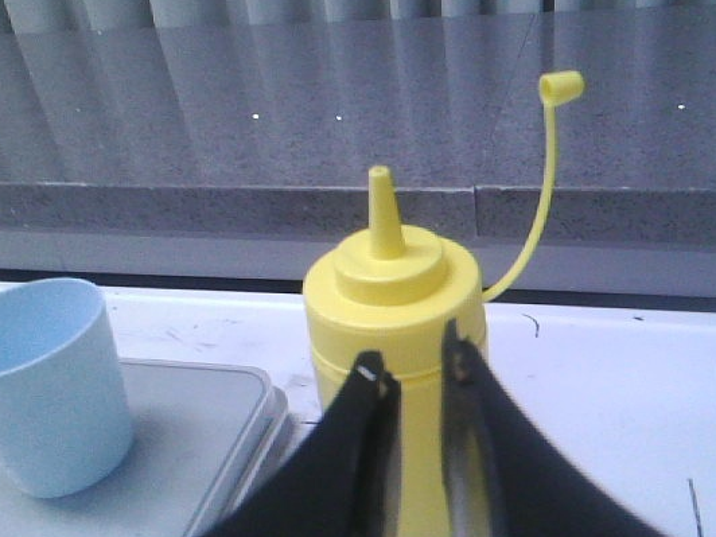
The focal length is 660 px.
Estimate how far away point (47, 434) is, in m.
0.29
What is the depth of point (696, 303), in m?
0.47
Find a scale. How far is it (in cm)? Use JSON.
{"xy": [213, 431], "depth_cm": 34.8}
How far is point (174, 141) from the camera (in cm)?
59.4
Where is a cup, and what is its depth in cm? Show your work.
Pixel: (54, 417)
Endpoints: (24, 285), (68, 493)
Span in pixels = sqrt((68 - 24)^2 + (493 - 285)^2) = 213 px
True span: about 10.2 cm
Depth = focal length * true span / span in pixels = 660 * 10.2 / 213 = 31.6 cm
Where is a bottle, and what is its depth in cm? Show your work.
Pixel: (386, 291)
Endpoints: (315, 262), (483, 311)
Span in pixels = sqrt((483 - 315)^2 + (311 - 262)^2) = 175 px
True span: about 6.3 cm
Depth = focal length * true span / span in pixels = 660 * 6.3 / 175 = 23.8 cm
